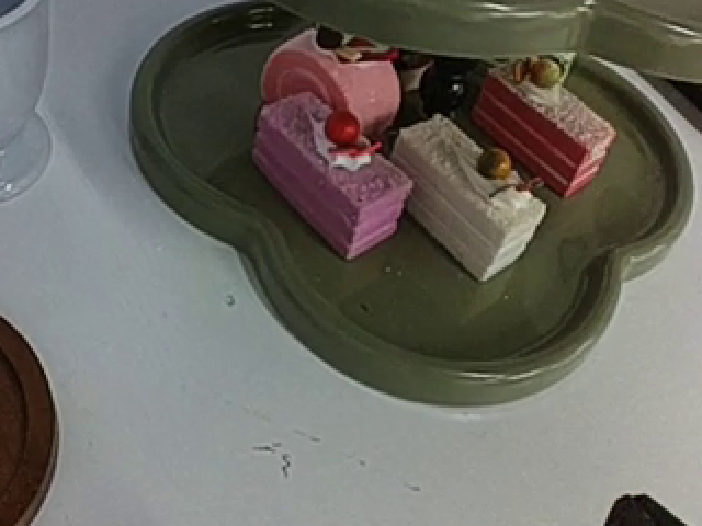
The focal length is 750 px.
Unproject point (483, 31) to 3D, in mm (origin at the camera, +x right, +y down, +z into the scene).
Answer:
(35, -60, 187)

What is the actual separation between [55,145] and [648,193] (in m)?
0.293

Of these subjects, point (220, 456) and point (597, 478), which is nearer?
point (220, 456)

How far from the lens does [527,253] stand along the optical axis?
1.071 feet

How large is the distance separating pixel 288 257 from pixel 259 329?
30 mm

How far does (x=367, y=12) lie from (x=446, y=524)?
0.564ft

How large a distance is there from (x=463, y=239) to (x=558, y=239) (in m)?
0.056

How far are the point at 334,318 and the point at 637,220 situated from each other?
0.170 m

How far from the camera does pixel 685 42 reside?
0.192 m

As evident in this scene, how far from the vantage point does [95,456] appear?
0.239 metres

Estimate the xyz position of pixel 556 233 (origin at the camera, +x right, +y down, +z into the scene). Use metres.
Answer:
(0.095, -0.012, 0.337)

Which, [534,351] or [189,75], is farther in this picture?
[189,75]

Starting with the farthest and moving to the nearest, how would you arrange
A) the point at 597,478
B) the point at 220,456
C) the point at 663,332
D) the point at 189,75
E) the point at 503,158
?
1. the point at 189,75
2. the point at 663,332
3. the point at 503,158
4. the point at 597,478
5. the point at 220,456

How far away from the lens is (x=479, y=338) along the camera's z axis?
29.3 centimetres

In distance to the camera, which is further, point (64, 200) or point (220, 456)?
point (64, 200)

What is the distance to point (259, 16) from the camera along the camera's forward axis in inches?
15.15

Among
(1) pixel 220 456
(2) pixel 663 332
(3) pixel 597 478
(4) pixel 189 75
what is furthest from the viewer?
(4) pixel 189 75

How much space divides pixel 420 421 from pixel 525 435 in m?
0.042

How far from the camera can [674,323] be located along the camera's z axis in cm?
32.4

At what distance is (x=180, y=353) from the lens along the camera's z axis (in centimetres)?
27.0

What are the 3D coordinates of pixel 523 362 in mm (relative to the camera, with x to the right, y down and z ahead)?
(65, 39, 278)

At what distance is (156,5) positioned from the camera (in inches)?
15.34

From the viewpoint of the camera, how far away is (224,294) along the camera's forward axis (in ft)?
0.949
